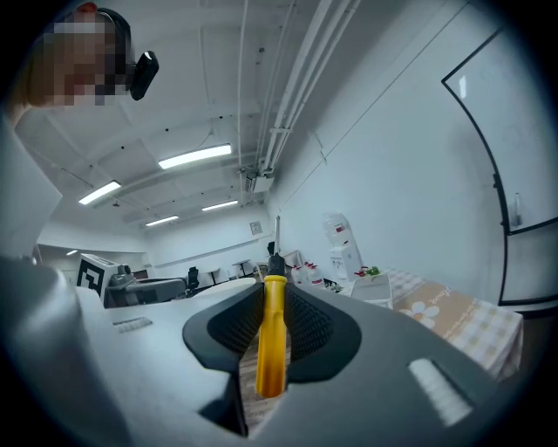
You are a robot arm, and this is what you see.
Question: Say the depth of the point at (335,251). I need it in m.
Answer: approx. 1.7 meters

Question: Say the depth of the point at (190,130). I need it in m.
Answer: approx. 1.8 meters

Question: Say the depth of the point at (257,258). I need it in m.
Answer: approx. 5.1 meters

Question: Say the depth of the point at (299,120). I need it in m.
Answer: approx. 2.0 meters

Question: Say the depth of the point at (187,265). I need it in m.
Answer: approx. 4.3 meters

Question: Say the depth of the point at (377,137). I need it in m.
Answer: approx. 1.0 meters

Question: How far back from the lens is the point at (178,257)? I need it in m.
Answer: approx. 4.3 meters

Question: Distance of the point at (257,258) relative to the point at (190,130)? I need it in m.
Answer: approx. 4.5 meters

